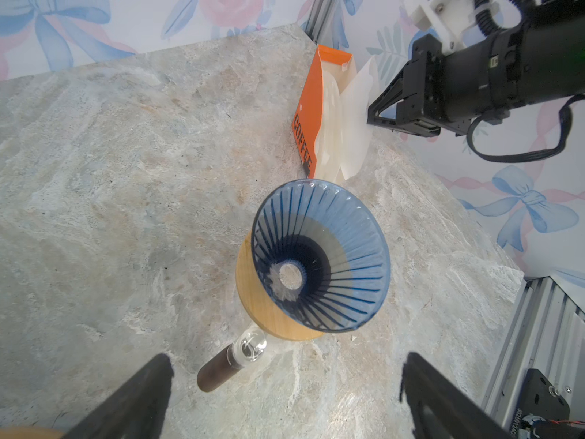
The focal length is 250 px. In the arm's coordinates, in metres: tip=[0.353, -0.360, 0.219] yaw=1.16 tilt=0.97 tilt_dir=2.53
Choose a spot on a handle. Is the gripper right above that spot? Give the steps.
Handle: at (225, 370)
Spot straight below the gripper: (247, 364)
Offset right in the image ≈ -0.013 m
Offset up in the image ≈ -0.005 m
Image right, in the arm's axes = (cos(yaw), sin(yaw)) = (cos(1.16), sin(1.16)) = (0.399, 0.917)
Image up, in the arm's axes = (-sin(yaw), cos(yaw)) = (-0.917, 0.399)
Move = offset right × image right + offset up × image up = -0.013 × (0.399, 0.917) + (-0.005) × (-0.917, 0.399) = (-0.001, -0.014) m
New position = tip + move = (0.353, -0.360) + (-0.001, -0.014) = (0.352, -0.374) m
Distance to move = √((-0.001)² + (-0.014)²) = 0.014 m
Lined up (within 0.02 m)? 0.014 < 0.02, so yes
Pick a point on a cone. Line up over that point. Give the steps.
Cone: at (320, 258)
Spot straight below the gripper: (247, 364)
Offset right in the image ≈ 0.056 m
Offset up in the image ≈ 0.075 m
Image right, in the arm's axes = (cos(yaw), sin(yaw)) = (cos(1.16), sin(1.16)) = (0.399, 0.917)
Image up, in the arm's axes = (-sin(yaw), cos(yaw)) = (-0.917, 0.399)
Move = offset right × image right + offset up × image up = 0.056 × (0.399, 0.917) + 0.075 × (-0.917, 0.399) = (-0.046, 0.081) m
New position = tip + move = (0.353, -0.360) + (-0.046, 0.081) = (0.307, -0.279) m
Distance to move = √((-0.046)² + 0.081²) = 0.093 m
Lined up already (within 0.02 m)? 0.093 ≥ 0.02, so no
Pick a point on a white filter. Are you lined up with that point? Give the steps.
White filter: at (355, 113)
Spot straight below the gripper: (247, 364)
Offset right in the image ≈ 0.125 m
Offset up in the image ≈ 0.276 m
Image right, in the arm's axes = (cos(yaw), sin(yaw)) = (cos(1.16), sin(1.16)) = (0.399, 0.917)
Image up, in the arm's axes = (-sin(yaw), cos(yaw)) = (-0.917, 0.399)
Move = offset right × image right + offset up × image up = 0.125 × (0.399, 0.917) + 0.276 × (-0.917, 0.399) = (-0.203, 0.225) m
New position = tip + move = (0.353, -0.360) + (-0.203, 0.225) = (0.150, -0.135) m
Distance to move = √((-0.203)² + 0.225²) = 0.303 m
Lined up (within 0.02 m)? 0.303 ≥ 0.02, so no
